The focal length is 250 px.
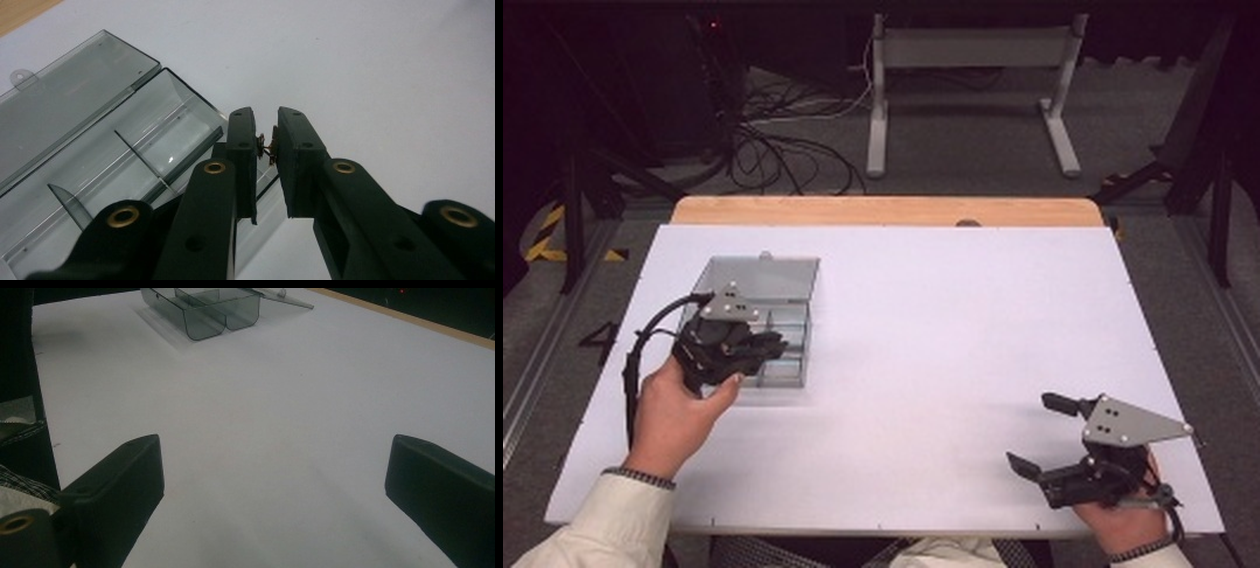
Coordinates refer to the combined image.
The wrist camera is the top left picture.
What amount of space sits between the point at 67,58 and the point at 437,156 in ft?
1.199

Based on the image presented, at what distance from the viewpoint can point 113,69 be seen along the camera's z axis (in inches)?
10.08

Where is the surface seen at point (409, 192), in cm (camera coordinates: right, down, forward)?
(13.0, 4.3, 19.9)

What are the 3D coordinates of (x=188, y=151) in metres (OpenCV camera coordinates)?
(-0.049, 0.010, 0.216)

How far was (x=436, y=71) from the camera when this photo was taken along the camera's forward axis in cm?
24.9

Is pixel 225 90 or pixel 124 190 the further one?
pixel 225 90

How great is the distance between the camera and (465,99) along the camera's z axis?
235 millimetres

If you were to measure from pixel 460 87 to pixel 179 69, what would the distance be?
0.274m

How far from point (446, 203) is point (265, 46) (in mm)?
233

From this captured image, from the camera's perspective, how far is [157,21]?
0.933ft

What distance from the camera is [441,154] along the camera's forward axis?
0.212m

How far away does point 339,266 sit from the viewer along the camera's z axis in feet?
0.222

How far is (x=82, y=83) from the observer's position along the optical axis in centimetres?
24.9

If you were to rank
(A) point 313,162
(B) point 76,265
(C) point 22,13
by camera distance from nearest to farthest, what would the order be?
(B) point 76,265 → (A) point 313,162 → (C) point 22,13

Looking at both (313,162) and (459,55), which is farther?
(459,55)

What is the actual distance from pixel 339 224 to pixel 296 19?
10.52 inches

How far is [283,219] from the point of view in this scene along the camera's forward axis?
192 mm
